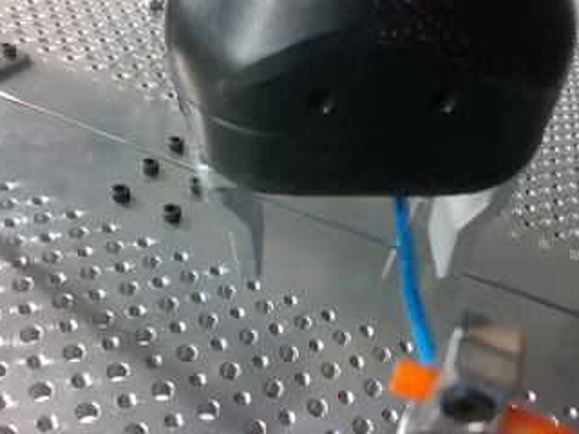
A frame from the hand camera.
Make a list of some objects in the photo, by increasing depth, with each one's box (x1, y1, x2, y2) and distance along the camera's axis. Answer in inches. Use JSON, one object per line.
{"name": "black bolt", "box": [110, 184, 130, 204], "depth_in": 11.7}
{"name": "black bolt", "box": [163, 204, 181, 224], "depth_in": 11.8}
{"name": "black bolt", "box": [141, 157, 159, 177], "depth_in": 12.6}
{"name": "black bolt", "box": [168, 136, 185, 156], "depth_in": 13.5}
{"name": "black bolt", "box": [0, 43, 16, 60], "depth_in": 14.8}

